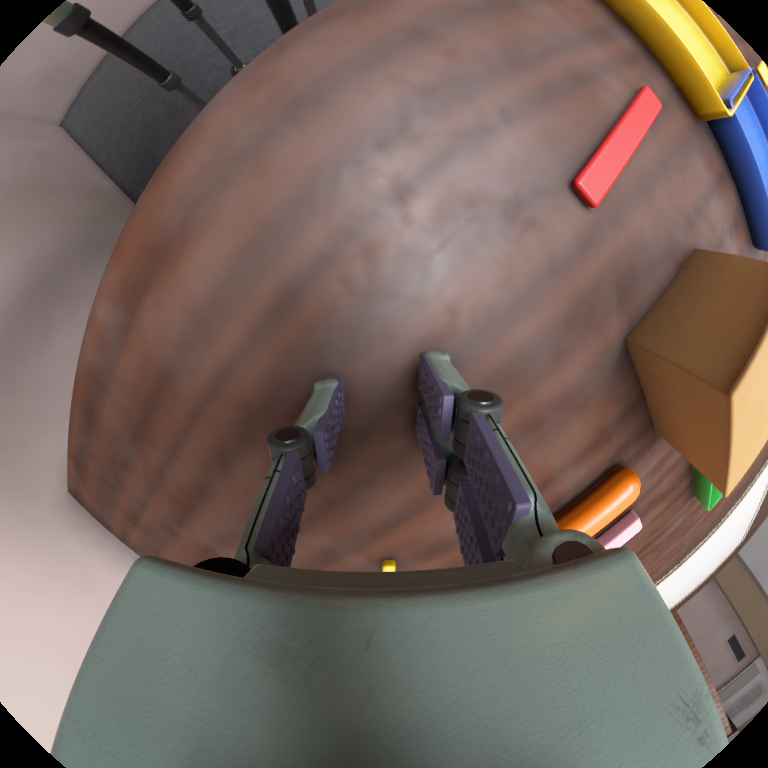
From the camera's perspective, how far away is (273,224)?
0.372 feet

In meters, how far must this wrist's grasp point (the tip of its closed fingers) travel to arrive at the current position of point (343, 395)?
0.024

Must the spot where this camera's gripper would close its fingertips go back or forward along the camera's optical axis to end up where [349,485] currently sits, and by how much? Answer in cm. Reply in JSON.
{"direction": "forward", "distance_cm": 4.0}

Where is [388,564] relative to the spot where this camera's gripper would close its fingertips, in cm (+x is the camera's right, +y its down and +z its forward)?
(0.4, 12.1, 6.5)

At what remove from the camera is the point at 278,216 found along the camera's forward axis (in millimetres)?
112

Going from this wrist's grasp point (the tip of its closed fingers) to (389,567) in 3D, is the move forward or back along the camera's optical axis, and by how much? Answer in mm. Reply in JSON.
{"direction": "forward", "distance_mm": 63}

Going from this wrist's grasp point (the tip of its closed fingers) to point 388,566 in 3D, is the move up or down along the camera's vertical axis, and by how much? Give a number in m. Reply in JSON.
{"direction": "down", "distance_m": 0.122}

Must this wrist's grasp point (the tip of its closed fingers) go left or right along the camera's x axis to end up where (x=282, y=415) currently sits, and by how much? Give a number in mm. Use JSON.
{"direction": "left", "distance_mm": 52}

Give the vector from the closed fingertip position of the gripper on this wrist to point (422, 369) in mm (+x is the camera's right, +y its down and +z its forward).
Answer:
(18, -19, 4)

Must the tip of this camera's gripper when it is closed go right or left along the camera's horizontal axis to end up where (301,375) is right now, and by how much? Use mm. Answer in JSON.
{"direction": "left", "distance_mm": 39}

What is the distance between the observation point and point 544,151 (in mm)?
98

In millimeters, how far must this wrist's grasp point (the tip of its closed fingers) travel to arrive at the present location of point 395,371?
23

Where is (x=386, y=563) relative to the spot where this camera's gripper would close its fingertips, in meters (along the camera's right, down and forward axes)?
(0.003, 0.120, 0.066)

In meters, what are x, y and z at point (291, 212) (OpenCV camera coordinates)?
(-0.040, -0.074, 0.112)

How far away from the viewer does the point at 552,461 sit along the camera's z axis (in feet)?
0.552

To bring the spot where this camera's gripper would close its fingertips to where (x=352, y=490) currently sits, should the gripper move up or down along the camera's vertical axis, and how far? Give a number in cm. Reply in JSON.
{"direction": "down", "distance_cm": 5.1}

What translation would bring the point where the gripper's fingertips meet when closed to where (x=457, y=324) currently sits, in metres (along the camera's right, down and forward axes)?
(0.035, -0.040, 0.003)
